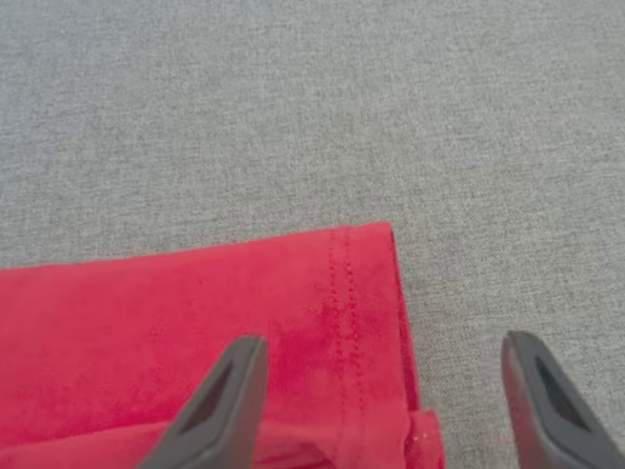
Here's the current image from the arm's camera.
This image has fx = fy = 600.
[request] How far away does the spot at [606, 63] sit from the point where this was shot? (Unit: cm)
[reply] Somewhere near 23.4 cm.
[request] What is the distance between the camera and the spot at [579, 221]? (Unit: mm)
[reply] Approximately 191 mm.
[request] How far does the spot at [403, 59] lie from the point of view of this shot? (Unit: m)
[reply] The spot at [403, 59] sits about 0.244 m away.
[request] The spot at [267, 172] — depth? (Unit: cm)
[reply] Depth: 21.6 cm.
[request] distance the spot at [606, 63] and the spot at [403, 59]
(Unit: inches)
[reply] Around 3.2 in.
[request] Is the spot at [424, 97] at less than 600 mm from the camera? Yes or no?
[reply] yes
